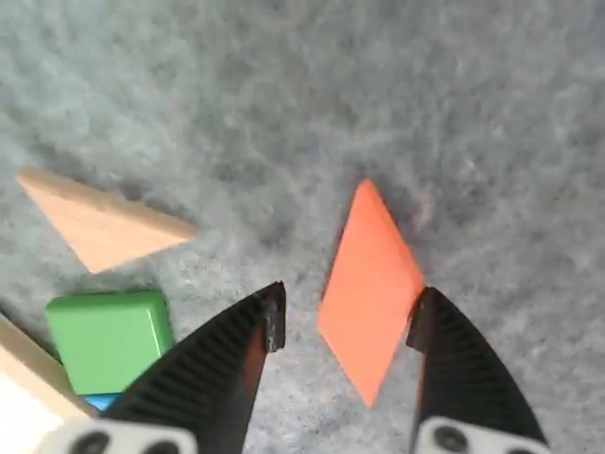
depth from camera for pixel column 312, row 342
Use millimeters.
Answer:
145 mm.
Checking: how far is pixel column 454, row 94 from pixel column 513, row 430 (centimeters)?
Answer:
7.5 cm.
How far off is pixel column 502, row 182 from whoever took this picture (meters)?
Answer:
0.115 m.
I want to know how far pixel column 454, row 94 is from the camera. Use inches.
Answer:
4.2 in.
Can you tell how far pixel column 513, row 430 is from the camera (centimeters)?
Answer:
7.5 cm.
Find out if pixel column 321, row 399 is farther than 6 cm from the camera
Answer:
Yes.
